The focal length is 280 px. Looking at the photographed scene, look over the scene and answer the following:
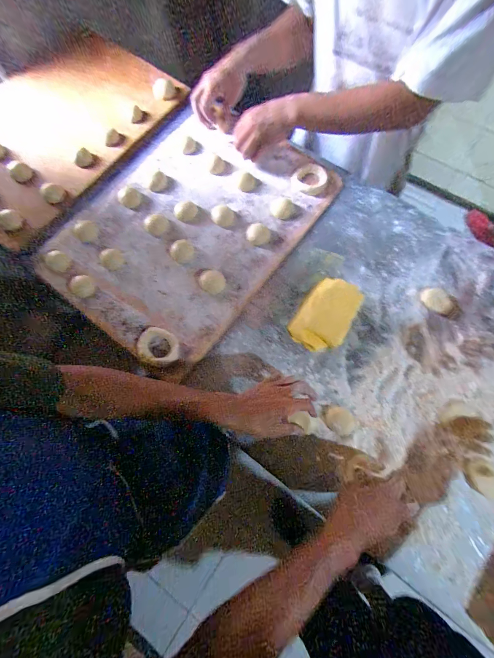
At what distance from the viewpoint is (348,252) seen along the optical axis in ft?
1.993

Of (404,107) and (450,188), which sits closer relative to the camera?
(404,107)

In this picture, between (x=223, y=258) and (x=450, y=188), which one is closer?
(x=223, y=258)

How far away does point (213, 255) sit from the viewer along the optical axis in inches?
23.96

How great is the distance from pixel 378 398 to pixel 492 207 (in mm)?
2145

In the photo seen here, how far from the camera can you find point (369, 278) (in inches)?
23.33

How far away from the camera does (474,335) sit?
55.6cm

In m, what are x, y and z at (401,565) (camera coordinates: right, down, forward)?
(0.243, 0.374, 0.441)

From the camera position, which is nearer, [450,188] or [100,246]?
[100,246]

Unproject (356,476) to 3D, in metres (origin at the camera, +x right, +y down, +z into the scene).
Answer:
(0.183, 0.247, 0.469)

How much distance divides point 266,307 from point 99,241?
0.416m

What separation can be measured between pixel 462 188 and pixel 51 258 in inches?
89.64

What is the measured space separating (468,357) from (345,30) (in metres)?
0.722

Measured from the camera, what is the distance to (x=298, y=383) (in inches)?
17.88

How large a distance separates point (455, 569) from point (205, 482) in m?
0.412

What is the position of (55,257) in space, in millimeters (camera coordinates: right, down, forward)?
(-430, -161, 630)

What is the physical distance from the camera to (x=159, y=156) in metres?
0.710

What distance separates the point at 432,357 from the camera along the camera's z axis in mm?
538

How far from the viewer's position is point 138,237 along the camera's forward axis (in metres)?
0.639

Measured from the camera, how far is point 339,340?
54.8 cm

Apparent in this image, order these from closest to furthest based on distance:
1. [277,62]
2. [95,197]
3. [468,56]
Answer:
[468,56]
[95,197]
[277,62]

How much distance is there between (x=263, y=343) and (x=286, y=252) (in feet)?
0.672

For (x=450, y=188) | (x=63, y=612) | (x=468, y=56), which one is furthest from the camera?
(x=450, y=188)
